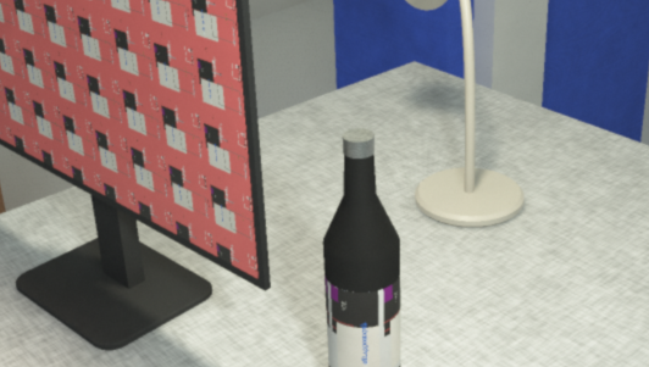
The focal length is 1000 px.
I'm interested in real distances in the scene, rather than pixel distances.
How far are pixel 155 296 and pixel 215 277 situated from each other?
8.7cm

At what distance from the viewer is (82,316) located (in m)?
1.198

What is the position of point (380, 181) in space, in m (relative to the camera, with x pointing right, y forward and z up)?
(0.082, 1.490, 0.004)

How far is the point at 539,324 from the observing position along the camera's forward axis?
1165mm

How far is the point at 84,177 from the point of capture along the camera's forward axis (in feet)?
3.930

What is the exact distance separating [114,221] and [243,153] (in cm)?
32.4

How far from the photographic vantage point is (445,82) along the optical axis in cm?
181.4

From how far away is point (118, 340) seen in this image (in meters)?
1.153

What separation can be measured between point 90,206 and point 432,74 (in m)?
0.707

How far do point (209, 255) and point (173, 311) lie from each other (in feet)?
0.555

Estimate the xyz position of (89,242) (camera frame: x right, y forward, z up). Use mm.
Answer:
(-317, 1349, -79)

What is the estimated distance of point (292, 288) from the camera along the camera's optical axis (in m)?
1.251

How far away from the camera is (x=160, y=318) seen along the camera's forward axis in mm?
1187

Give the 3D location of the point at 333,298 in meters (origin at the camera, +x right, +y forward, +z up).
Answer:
(0.009, 0.993, -0.113)

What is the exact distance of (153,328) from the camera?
46.48 inches

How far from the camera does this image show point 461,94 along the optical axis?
1.762m

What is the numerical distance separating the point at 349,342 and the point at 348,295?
0.183 feet
